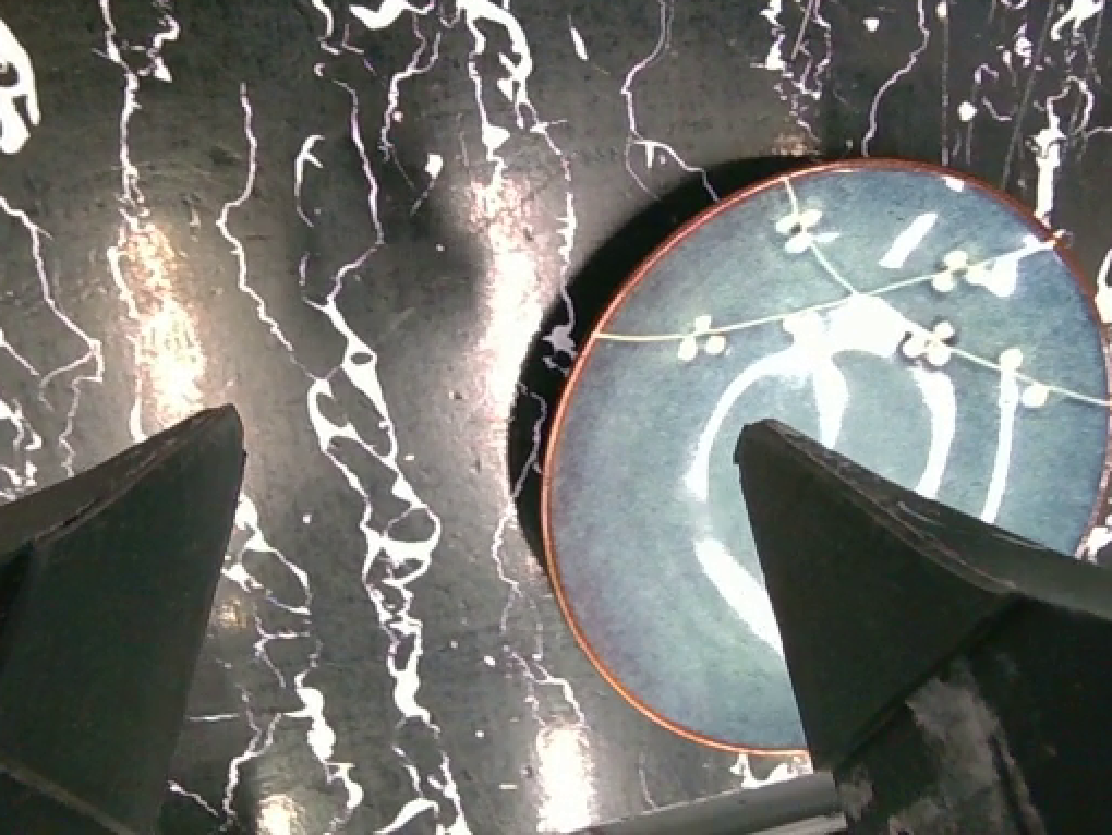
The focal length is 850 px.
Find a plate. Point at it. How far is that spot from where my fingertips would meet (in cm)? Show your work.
Where the fingertips would meet: at (495, 430), depth ≈ 14.9 cm
Plate: at (884, 306), depth ≈ 29.4 cm
Forward = object depth − fingertip depth = 29.4 − 14.9 = 14.5 cm
Right of the fingertips ≈ 13.3 cm
Down from the fingertips ≈ -2.4 cm
Straight-line distance = √(forward² + right² + down²) = √(14.5² + 13.3² + (-2.4)²) = 19.8 cm
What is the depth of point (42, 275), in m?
0.251
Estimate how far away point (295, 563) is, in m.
0.283
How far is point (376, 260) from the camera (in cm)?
26.9
